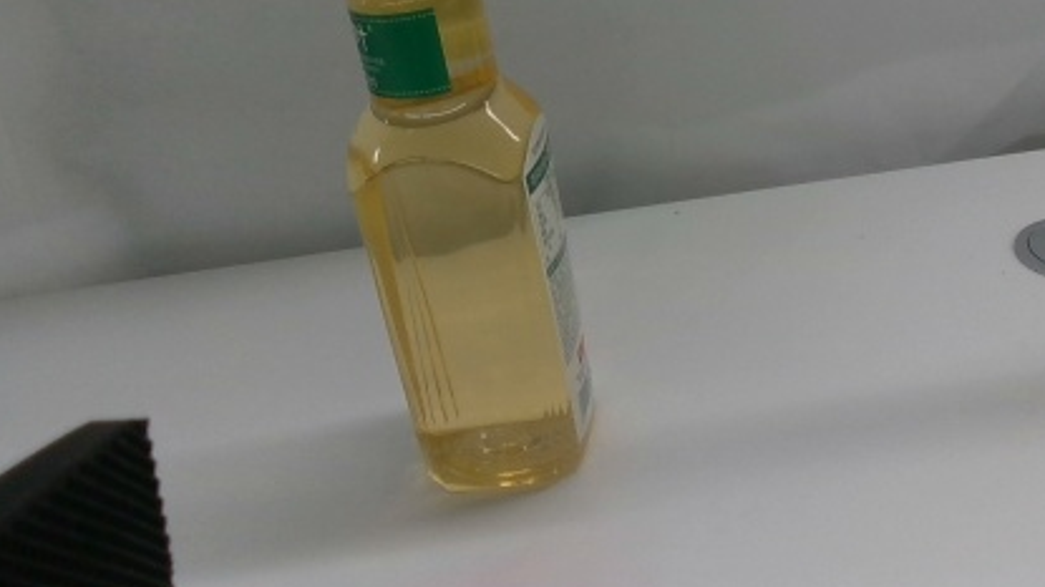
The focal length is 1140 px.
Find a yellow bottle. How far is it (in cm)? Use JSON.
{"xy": [462, 202], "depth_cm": 33.7}
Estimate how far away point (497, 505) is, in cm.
39.3
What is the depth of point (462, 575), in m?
0.364
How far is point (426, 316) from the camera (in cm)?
35.9
